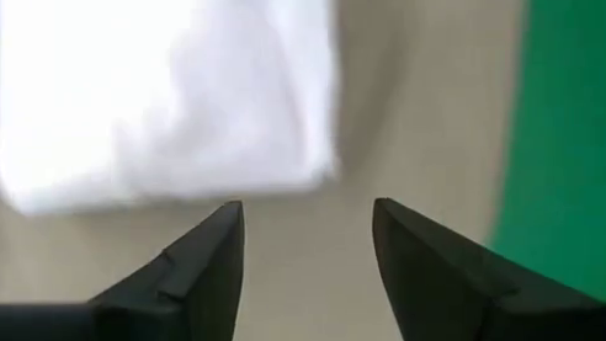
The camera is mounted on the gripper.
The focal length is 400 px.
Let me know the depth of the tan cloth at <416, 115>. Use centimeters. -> 17 cm, roughly.
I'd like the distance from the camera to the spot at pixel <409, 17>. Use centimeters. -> 16 cm, roughly.
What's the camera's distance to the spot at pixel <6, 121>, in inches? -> Roughly 6 in.
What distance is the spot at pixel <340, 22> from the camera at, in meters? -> I'd say 0.16 m.
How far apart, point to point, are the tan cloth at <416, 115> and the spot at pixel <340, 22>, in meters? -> Looks like 0.05 m.
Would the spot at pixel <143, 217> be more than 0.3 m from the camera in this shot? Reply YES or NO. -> NO
